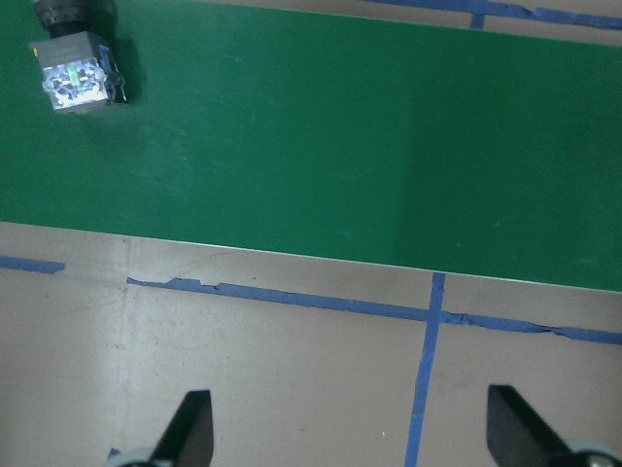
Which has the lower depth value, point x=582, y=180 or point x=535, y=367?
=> Point x=582, y=180
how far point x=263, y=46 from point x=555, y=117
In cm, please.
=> 18.7 cm
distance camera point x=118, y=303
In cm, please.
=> 37.3 cm
